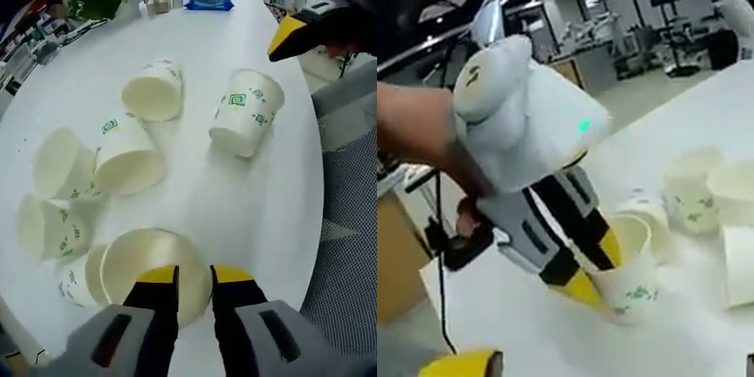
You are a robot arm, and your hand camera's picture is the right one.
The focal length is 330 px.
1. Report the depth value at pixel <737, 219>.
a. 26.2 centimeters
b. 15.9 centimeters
a
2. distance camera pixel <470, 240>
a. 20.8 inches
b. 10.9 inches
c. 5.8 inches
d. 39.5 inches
a
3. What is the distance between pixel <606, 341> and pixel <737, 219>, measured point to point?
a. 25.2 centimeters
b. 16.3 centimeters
b
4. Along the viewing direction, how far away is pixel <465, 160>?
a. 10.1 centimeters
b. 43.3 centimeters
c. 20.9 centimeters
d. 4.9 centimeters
c
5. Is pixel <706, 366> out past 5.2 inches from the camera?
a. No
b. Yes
b
